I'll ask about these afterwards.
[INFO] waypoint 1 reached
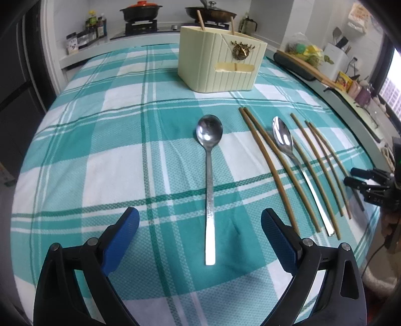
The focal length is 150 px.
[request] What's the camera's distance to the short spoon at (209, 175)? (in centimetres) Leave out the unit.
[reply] 17.1
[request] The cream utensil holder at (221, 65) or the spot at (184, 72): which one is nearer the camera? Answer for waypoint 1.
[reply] cream utensil holder at (221, 65)
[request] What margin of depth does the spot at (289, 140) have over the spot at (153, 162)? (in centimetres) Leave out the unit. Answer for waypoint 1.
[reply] 3.6
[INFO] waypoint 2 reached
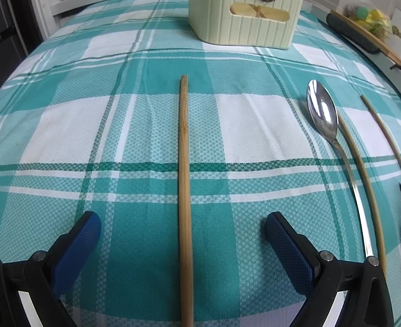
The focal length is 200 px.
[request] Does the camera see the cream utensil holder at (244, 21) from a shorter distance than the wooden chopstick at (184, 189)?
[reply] no
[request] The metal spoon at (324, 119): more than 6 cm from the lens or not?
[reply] yes
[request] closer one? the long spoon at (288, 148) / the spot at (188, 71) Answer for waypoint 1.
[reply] long spoon at (288, 148)
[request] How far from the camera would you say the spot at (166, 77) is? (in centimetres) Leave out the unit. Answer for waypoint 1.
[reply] 30.4
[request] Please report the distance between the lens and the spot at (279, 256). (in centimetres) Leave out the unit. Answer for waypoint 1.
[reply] 7.7
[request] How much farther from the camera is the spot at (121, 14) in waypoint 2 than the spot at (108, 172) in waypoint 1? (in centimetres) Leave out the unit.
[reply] 16.8
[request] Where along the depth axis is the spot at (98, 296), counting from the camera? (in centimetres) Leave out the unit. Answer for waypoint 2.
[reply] 7.8
